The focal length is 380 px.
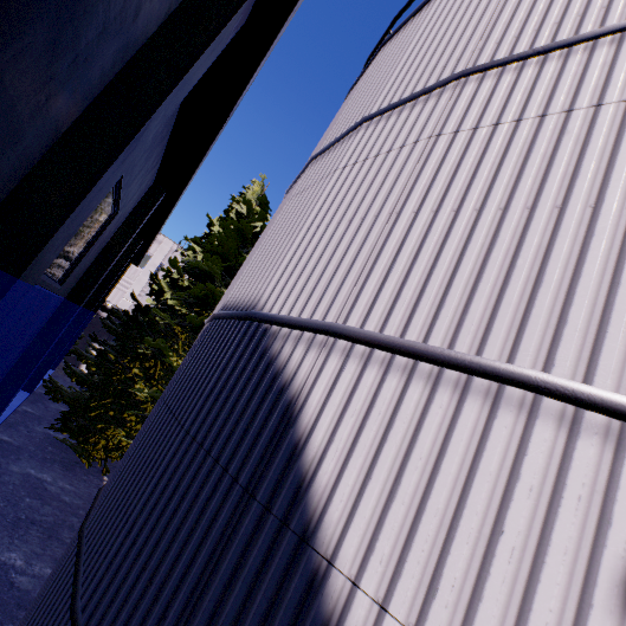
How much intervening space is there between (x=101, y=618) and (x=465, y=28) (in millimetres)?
7044

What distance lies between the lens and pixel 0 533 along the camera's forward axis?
8.78 metres

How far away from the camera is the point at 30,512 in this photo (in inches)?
397

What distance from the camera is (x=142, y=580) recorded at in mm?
3085

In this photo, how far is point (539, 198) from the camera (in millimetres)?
2601

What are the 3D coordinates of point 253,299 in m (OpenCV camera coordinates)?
(-0.70, -0.16, 4.53)

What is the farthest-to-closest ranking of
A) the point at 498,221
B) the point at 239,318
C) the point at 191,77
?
the point at 191,77
the point at 239,318
the point at 498,221

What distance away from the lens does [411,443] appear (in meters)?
2.26

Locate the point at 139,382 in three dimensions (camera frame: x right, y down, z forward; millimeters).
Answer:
(-6941, 2773, 15405)

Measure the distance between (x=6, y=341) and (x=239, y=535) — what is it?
27.8 feet

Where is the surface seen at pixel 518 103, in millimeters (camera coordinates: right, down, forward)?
(1788, -1819, 3196)

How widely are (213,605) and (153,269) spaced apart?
40.3 metres

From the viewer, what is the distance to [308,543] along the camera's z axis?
232cm

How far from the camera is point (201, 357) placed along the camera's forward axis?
16.2 ft

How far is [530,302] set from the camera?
2.27 meters

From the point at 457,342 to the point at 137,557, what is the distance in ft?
10.4

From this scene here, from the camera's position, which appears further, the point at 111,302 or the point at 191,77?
the point at 111,302

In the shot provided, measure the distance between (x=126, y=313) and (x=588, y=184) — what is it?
16.4 meters

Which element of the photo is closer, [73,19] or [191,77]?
[73,19]

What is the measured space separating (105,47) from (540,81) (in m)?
3.95

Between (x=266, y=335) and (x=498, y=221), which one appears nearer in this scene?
(x=498, y=221)

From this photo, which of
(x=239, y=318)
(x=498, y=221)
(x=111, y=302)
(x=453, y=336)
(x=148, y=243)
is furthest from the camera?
(x=111, y=302)

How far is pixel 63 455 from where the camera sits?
14773 millimetres
